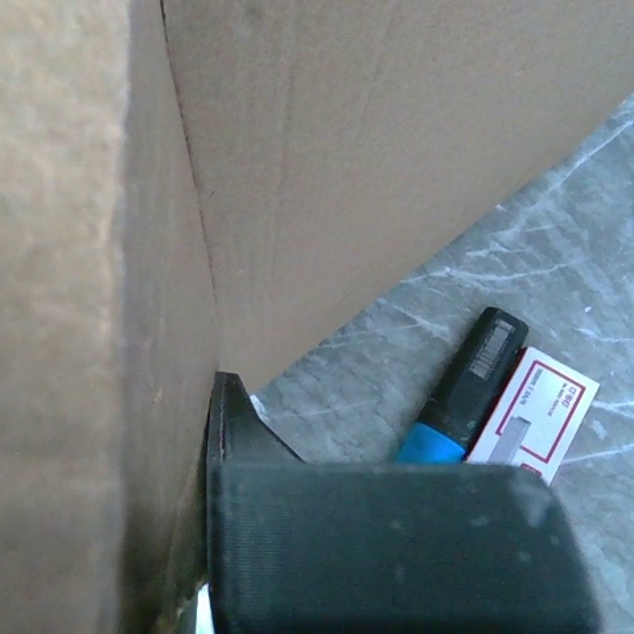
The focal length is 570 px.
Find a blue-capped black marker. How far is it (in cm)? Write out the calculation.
Location: (453, 415)
Opposite edges: (439, 380), (491, 407)
Apparent size = √((491 - 439)² + (407 - 380)²) = 59 px
Physical size ≈ 2.7 cm
Distance = focal length × physical size / apparent size = 570 × 2.7 / 59 = 26.1 cm
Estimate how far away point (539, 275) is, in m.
0.308
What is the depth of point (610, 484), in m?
0.277
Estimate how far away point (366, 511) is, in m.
0.032
